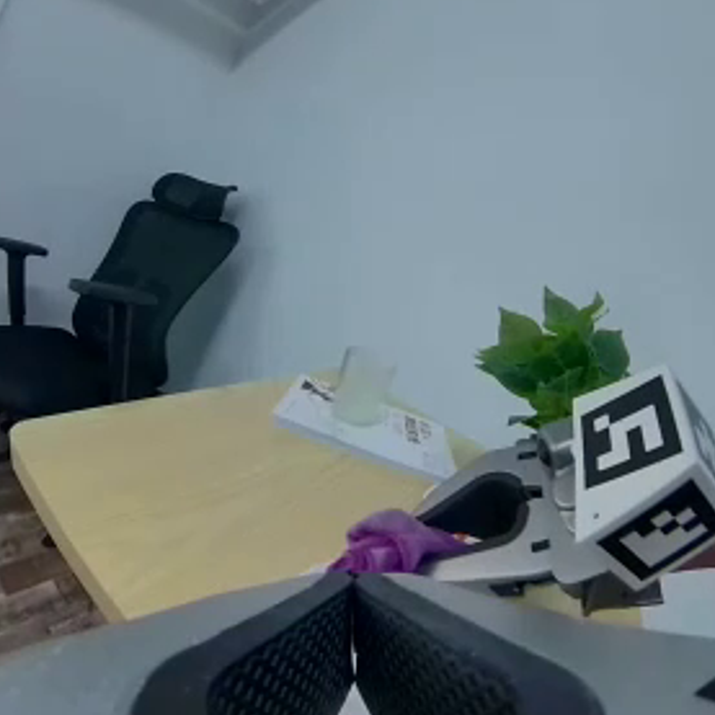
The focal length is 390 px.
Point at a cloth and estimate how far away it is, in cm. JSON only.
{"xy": [383, 545], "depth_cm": 23.8}
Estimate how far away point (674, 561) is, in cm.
15.2
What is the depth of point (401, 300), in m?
1.106
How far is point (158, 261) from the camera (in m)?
1.251
